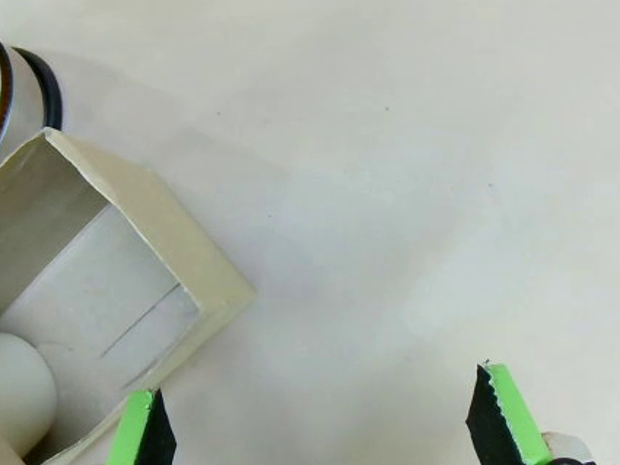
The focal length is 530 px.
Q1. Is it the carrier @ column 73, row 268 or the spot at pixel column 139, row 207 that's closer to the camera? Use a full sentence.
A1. In this photo, of the carrier @ column 73, row 268 and the spot at pixel column 139, row 207, the one closer to the camera is the spot at pixel column 139, row 207.

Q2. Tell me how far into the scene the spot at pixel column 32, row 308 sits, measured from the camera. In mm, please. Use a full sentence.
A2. Measured from the camera, the spot at pixel column 32, row 308 is 254 mm away.

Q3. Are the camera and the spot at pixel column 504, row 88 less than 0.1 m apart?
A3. no

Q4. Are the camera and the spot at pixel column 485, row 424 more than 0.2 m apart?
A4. no

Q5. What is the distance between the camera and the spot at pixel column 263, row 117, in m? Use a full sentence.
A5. The distance from the camera to the spot at pixel column 263, row 117 is 0.252 m.

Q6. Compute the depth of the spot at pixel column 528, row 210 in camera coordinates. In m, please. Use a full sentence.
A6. The camera sees the spot at pixel column 528, row 210 at a depth of 0.235 m.

